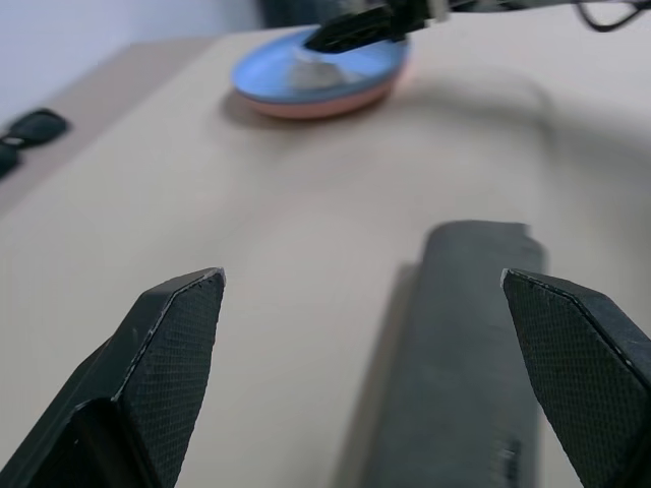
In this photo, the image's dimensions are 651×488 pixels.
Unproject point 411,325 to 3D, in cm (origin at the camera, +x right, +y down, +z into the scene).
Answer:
(3.8, 3.5, 17.6)

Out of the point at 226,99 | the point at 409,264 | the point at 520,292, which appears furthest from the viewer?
the point at 226,99

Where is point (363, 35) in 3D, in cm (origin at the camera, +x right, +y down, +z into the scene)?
(3.5, -18.5, 34.9)

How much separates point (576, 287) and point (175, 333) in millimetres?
79

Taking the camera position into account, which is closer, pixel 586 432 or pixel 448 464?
pixel 586 432

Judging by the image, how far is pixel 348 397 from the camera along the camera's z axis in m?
0.188

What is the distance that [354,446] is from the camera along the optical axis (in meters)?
0.172

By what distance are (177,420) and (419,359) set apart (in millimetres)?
113

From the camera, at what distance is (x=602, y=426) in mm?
65

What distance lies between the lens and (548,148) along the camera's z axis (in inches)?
11.51

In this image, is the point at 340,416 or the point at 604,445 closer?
the point at 604,445

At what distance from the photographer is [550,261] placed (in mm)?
224

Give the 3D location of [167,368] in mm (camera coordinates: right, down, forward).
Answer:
(-27, 21, 69)

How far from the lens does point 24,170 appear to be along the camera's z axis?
419mm

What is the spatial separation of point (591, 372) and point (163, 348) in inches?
2.89

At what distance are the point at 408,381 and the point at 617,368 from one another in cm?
10.3

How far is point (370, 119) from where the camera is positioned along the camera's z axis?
35.9cm

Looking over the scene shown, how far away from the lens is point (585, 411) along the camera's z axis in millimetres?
70

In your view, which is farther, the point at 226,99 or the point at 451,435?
the point at 226,99

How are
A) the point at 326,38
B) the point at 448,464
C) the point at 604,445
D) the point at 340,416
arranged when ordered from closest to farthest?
the point at 604,445
the point at 448,464
the point at 340,416
the point at 326,38

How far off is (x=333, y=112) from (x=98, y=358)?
349 mm

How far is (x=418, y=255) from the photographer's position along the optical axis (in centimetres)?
24.1
